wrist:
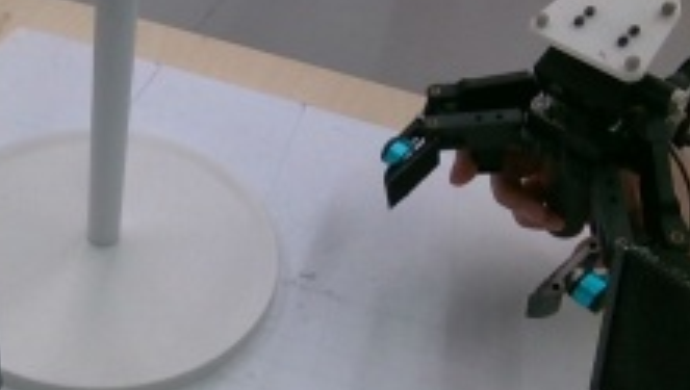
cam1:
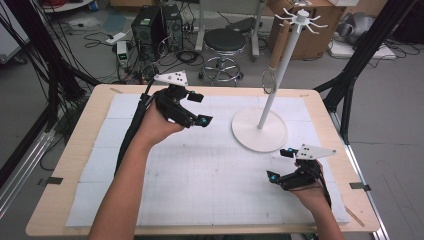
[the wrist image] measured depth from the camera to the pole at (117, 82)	31 centimetres.
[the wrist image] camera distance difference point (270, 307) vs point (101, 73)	9 centimetres.
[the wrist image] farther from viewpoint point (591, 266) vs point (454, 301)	Point (454, 301).
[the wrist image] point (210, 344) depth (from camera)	35 centimetres.
